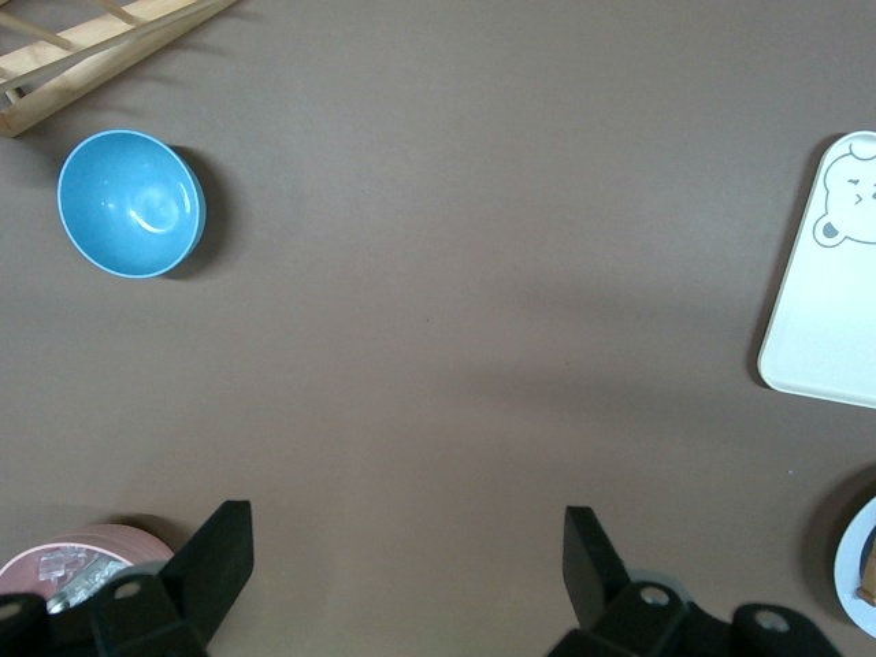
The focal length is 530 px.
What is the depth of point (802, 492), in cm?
59.4
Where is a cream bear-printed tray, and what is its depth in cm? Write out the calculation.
Location: (819, 342)
Edges: (817, 175), (817, 397)
Span in pixels = 397 − 175 = 222 px
Actual span ≈ 23.2 cm
Depth = focal length × actual span / span in pixels = 530 × 23.2 / 222 = 55.4 cm
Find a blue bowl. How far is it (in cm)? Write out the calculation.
Location: (132, 208)
Edges: (81, 252), (177, 155)
Span in pixels = √((177 − 81)² + (252 − 155)²) = 136 px
Actual span ≈ 13.2 cm
Depth = focal length × actual span / span in pixels = 530 × 13.2 / 136 = 51.4 cm
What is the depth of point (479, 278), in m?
0.55
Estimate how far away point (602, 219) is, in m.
0.54
